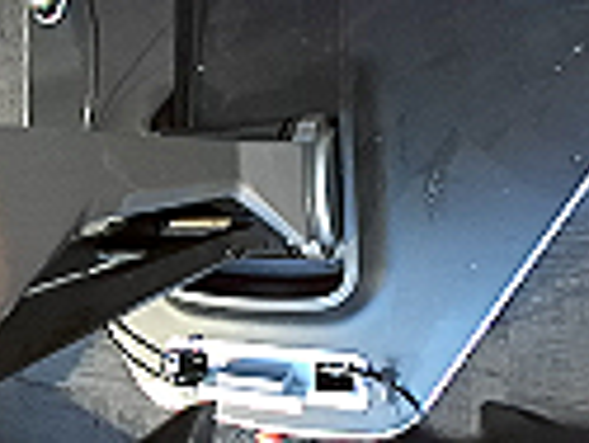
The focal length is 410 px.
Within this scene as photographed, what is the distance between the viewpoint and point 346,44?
400 millimetres

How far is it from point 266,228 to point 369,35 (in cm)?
22.8

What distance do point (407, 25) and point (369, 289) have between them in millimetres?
248

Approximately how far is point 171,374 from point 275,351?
0.128 meters

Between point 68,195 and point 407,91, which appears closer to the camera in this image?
point 68,195

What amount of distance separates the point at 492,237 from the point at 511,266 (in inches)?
1.13

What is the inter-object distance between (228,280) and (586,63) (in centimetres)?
39.0

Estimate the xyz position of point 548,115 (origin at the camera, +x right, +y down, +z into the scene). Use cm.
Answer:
(21.2, -8.9, 35.0)

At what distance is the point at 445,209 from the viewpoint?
1.232 feet

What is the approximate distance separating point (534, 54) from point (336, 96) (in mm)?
176

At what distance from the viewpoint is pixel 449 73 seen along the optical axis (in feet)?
1.220

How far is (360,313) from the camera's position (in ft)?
1.314

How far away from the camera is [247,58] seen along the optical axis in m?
0.462

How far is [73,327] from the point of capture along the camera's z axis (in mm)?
141

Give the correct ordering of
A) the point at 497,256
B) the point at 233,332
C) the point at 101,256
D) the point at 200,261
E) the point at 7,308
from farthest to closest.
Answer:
1. the point at 233,332
2. the point at 497,256
3. the point at 101,256
4. the point at 200,261
5. the point at 7,308

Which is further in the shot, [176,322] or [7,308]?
[176,322]

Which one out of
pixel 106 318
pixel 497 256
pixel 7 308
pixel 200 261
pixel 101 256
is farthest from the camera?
pixel 497 256

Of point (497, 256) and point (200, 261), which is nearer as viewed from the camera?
point (200, 261)

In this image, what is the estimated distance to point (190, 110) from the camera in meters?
0.474

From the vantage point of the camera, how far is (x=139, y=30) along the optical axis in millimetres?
473

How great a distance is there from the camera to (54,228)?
0.410 ft

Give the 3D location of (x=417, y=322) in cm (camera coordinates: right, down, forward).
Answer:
(11.4, 9.4, 38.5)

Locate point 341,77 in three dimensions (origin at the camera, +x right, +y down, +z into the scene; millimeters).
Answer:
(47, -143, 412)
